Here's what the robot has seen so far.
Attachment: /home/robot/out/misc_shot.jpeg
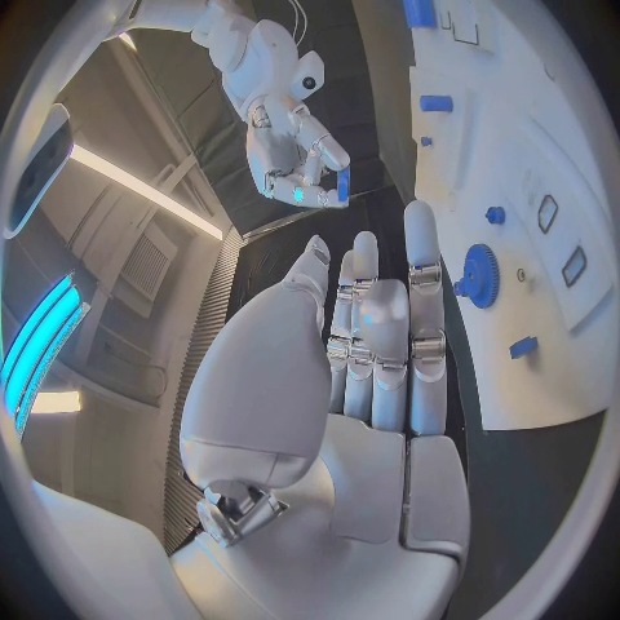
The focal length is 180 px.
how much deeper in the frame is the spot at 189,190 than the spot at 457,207 ~66.3 inches
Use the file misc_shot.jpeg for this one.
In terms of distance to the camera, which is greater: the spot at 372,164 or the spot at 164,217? the spot at 164,217
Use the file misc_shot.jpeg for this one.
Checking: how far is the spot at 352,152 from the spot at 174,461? ~87.5 inches
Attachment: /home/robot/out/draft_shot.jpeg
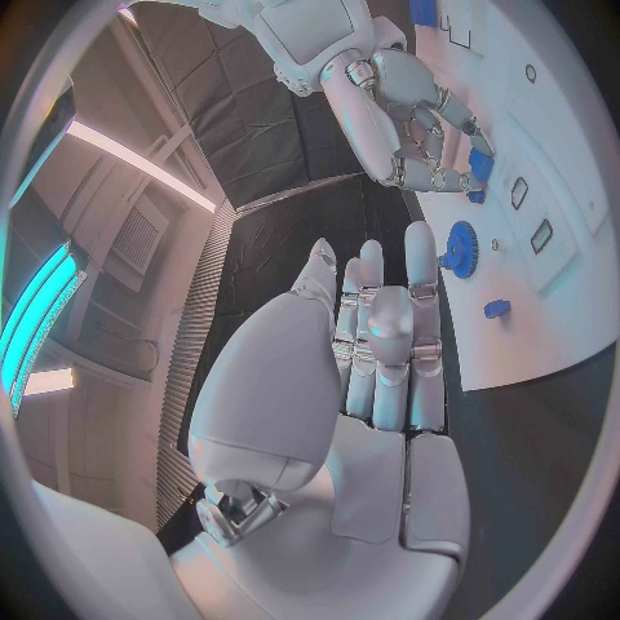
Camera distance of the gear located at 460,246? ~6.5 inches
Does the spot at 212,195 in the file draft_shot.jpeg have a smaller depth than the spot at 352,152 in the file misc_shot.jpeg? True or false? false
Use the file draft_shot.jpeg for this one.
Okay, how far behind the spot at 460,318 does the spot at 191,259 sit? ~53.8 inches
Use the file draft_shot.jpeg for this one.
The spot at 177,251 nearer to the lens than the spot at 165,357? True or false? false
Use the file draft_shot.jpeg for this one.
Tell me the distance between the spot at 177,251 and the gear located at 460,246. ~95.9 inches
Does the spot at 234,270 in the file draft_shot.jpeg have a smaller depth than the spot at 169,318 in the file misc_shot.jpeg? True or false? true
